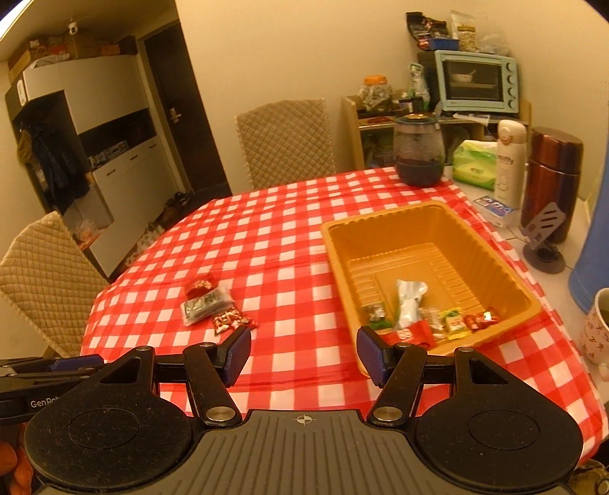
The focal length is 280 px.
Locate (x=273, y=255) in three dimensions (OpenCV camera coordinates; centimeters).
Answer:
(-5.4, -1.4, 51.6)

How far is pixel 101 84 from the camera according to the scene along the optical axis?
1.703m

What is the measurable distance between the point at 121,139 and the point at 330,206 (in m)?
2.741

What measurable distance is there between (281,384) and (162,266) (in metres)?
0.416

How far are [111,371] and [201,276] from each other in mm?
461

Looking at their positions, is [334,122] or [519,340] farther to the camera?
[334,122]

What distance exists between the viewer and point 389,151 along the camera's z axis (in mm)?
1393

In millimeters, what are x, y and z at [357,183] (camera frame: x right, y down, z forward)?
(137, -203, 695)

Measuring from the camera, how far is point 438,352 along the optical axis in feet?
0.741

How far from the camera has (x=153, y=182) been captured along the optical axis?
103.22 inches

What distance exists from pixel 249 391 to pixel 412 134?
58.8cm

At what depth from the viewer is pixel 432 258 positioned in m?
0.418

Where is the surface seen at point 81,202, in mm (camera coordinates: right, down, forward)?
(-1882, -518, 1831)

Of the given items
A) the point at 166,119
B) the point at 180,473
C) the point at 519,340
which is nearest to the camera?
the point at 180,473

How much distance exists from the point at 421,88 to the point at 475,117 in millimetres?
289

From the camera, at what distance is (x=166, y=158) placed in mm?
2849

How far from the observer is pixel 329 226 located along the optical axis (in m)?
0.430

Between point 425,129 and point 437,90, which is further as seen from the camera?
point 437,90

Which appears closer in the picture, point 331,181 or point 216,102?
point 331,181

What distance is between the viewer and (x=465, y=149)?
57.6cm

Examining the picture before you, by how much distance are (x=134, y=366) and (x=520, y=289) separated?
34.7 centimetres

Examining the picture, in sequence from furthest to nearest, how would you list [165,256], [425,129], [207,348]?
[165,256] → [425,129] → [207,348]

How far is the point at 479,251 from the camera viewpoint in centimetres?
32.9
